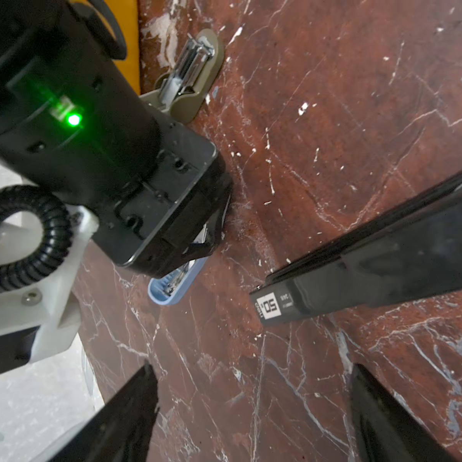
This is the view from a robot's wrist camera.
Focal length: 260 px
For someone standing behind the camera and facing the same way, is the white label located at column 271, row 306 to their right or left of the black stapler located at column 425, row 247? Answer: Left
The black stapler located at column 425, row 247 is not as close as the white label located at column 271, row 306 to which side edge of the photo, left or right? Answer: Left
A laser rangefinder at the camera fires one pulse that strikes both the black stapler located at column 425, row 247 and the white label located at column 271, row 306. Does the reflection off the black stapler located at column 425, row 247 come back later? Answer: No
